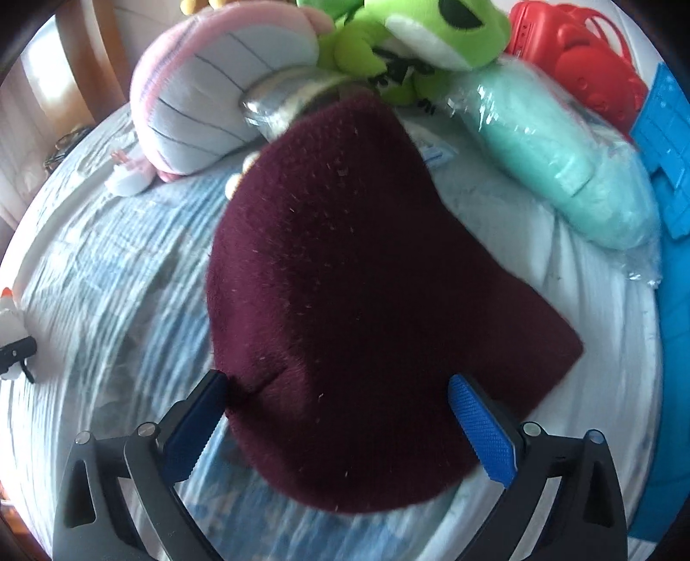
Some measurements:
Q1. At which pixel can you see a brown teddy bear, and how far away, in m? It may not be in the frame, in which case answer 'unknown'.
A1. unknown

Q2. Give the pixel coordinates of the pink whale plush. It may not be in the frame, in which case answer 'unknown'.
A2. (207, 86)

Q3. What's the depth to the maroon felt hat at (345, 258), in m? Just the number. It may not be in the frame, in which case answer 'unknown'.
A3. 0.107

